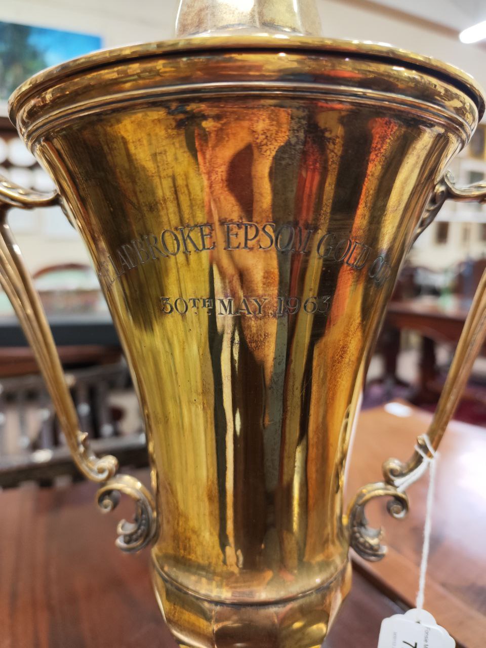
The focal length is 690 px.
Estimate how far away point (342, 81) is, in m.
0.224
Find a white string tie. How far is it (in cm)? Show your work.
Pixel: (428, 520)
Edges: (418, 622), (428, 437)
Span in the image = √((428 − 418)² + (622 − 437)²) = 185 px
Real span ≈ 8.0 cm
Depth = focal length × real span ÷ span in the image = 690 × 8.0 ÷ 185 = 29.8 cm
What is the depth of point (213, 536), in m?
0.285
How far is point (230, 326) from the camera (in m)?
0.259
